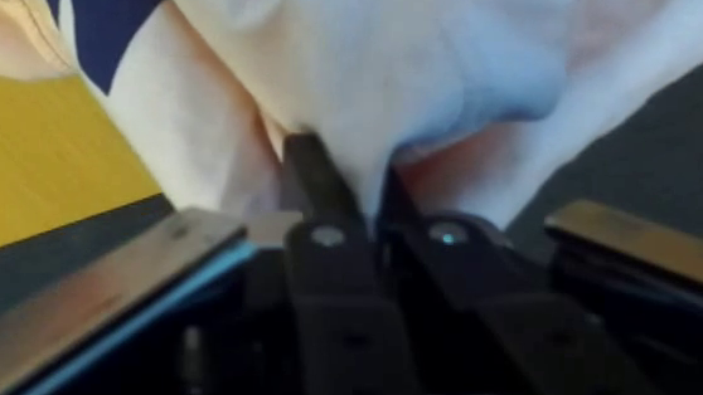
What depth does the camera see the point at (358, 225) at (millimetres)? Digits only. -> 134
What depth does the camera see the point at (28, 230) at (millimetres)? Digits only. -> 401
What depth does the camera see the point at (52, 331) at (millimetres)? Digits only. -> 103
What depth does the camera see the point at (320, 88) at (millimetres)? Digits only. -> 157
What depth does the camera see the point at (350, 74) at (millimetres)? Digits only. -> 156
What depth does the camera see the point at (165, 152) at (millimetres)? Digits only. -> 177
